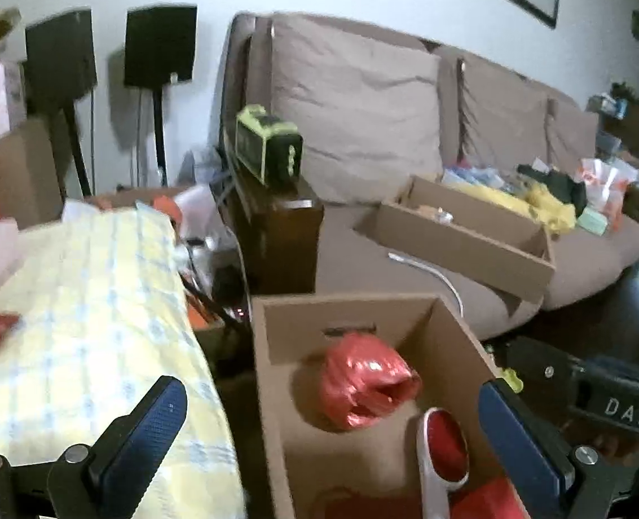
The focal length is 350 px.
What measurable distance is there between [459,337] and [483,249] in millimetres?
281

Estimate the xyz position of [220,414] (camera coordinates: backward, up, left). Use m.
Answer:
(-0.200, -0.098, 0.064)

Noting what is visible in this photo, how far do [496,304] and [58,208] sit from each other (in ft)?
3.522

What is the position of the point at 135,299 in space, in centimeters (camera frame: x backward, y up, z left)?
(-23.7, -2.9, 14.0)

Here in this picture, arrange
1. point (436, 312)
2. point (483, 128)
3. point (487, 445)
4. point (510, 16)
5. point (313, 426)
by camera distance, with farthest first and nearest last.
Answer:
point (510, 16), point (483, 128), point (436, 312), point (313, 426), point (487, 445)

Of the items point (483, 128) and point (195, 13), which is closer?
point (195, 13)

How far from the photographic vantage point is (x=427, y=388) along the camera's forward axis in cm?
42.4

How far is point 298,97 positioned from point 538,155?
1026mm

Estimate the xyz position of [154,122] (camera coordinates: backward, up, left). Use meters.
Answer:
(-0.847, 0.389, 0.463)

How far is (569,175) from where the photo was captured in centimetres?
129.7

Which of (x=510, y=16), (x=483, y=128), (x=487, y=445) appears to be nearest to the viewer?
(x=487, y=445)

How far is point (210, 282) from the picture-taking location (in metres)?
0.568

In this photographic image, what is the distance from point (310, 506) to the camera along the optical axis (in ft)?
0.919

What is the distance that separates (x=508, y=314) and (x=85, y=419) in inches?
28.30

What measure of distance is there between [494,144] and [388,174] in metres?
0.525

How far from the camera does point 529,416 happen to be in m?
0.076

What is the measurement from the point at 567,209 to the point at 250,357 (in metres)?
0.887

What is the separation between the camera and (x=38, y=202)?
57.5 cm

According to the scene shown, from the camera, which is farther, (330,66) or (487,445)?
(330,66)

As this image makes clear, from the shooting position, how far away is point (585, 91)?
5.475ft

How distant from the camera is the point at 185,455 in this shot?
150mm

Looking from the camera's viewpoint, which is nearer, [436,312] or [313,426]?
[313,426]

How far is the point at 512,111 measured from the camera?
3.613 feet
